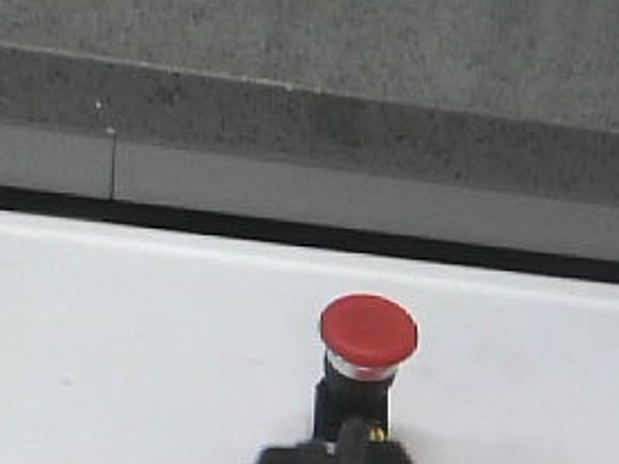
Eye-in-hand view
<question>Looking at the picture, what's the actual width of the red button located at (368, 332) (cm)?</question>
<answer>3.7</answer>
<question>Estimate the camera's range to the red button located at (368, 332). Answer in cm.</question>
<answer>41.9</answer>
